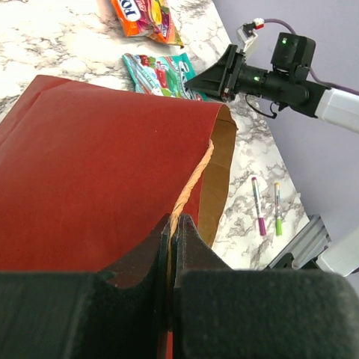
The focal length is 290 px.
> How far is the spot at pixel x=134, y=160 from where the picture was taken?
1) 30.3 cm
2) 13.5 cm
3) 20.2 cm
3)
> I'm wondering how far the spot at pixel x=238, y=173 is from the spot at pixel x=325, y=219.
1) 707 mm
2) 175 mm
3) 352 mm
3)
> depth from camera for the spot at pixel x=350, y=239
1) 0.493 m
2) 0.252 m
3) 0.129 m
1)
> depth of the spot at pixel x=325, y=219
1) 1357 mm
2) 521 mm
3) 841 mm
3)
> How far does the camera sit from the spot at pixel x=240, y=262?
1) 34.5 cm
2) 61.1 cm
2)
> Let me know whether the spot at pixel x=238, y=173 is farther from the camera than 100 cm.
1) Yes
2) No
2)
